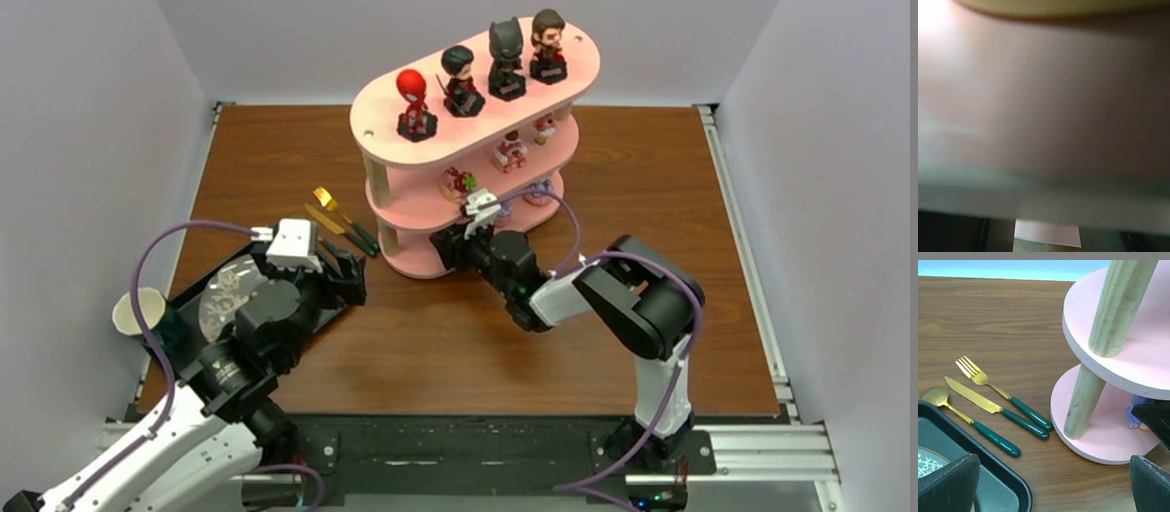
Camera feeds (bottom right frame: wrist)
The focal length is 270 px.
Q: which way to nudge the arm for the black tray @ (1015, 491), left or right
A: From what I can see, left.
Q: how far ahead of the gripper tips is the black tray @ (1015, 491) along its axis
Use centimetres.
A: 8 centimetres in the pointing direction.
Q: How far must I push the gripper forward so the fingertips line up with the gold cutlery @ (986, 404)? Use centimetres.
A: 21 centimetres along the approach axis.
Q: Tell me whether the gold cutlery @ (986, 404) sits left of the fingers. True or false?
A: True
